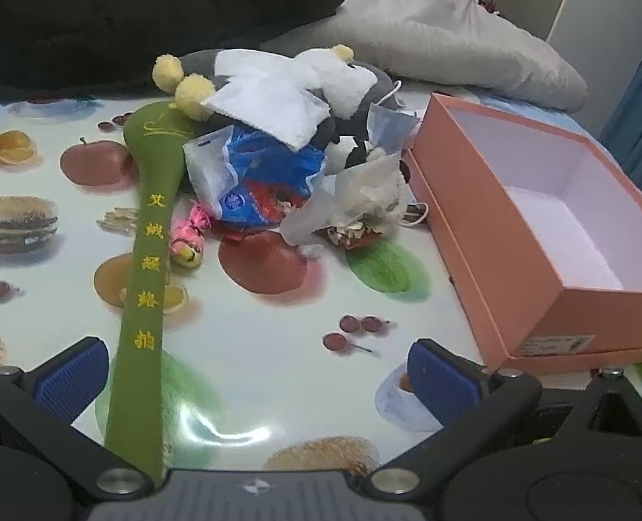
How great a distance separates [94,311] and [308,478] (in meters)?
0.326

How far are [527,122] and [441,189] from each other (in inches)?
8.38

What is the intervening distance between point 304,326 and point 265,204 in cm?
14.1

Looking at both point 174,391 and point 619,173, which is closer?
point 174,391

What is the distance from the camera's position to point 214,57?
20.76 inches

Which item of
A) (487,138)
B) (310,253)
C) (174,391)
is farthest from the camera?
(487,138)

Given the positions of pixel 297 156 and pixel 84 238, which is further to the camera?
pixel 297 156

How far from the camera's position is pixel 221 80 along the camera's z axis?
0.482 metres

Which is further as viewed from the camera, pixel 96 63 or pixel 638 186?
pixel 638 186

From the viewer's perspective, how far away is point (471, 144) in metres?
0.471

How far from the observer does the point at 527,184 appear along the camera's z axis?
68.3cm

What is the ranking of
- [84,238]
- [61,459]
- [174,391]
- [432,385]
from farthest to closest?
[84,238]
[174,391]
[432,385]
[61,459]

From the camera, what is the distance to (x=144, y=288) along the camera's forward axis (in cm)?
33.6

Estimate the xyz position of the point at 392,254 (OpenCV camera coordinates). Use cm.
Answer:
(7.7, -0.6, 49.2)

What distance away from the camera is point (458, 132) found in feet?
1.625

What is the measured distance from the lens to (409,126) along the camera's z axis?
0.609 metres

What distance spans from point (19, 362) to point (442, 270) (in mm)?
415

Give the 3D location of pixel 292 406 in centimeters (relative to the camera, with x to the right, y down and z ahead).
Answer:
(-1.9, 10.8, 33.2)

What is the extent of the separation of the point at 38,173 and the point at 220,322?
26.8 centimetres

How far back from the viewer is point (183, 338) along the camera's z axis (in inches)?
13.66

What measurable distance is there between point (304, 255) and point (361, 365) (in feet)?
0.426

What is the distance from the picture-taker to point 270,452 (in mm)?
303

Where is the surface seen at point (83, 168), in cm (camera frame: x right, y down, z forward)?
(-25.8, -10.0, 45.4)
